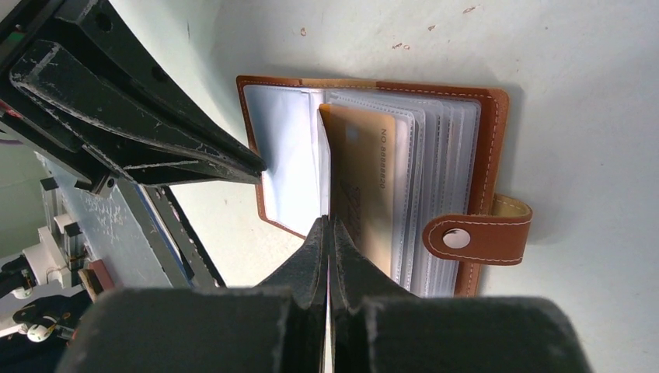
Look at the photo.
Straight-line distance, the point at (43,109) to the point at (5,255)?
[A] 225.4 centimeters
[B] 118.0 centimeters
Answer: [A] 225.4 centimeters
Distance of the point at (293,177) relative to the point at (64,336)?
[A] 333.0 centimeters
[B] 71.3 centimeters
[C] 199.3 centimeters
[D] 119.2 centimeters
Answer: [D] 119.2 centimeters
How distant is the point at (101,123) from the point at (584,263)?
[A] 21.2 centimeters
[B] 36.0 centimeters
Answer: [A] 21.2 centimeters
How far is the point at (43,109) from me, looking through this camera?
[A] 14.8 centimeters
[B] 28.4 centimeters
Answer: [A] 14.8 centimeters
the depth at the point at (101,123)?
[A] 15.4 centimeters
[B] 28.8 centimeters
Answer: [A] 15.4 centimeters
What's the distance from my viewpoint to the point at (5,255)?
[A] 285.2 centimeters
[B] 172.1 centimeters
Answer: [B] 172.1 centimeters
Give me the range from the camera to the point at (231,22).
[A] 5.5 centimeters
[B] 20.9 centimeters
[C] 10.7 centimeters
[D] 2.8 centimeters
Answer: [B] 20.9 centimeters
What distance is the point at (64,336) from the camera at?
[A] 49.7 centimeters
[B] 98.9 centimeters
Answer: [B] 98.9 centimeters
